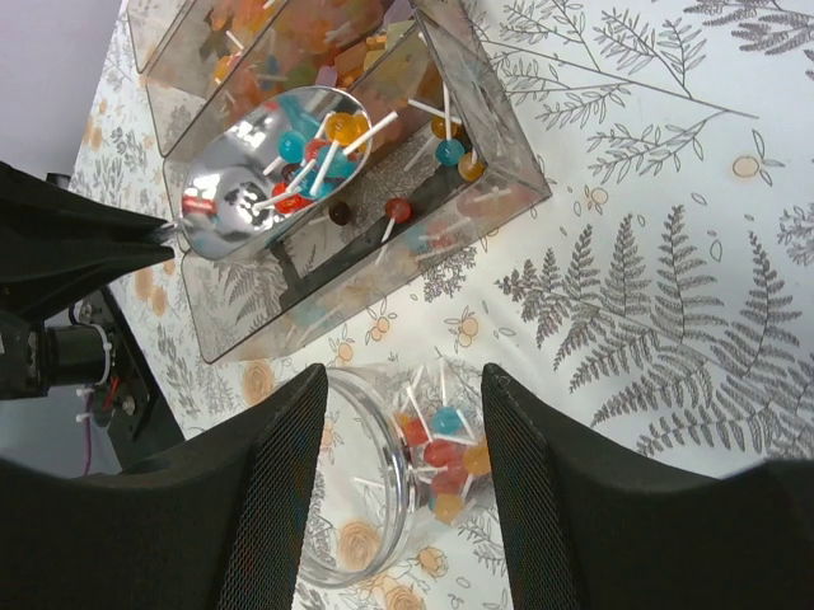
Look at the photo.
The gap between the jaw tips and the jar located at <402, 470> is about 1.8 inches.
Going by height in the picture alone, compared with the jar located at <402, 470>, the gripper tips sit higher.
